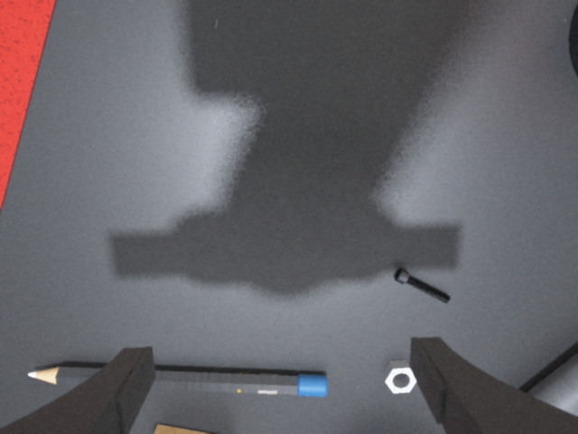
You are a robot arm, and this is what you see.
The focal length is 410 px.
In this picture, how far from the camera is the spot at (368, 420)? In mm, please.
205mm
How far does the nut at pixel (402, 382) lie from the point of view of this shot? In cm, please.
19.6cm
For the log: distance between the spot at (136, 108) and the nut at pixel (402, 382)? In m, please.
0.172m
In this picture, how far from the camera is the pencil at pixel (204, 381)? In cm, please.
19.0cm
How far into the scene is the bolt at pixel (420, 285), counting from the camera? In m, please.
0.181m
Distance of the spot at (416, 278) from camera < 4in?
Nope
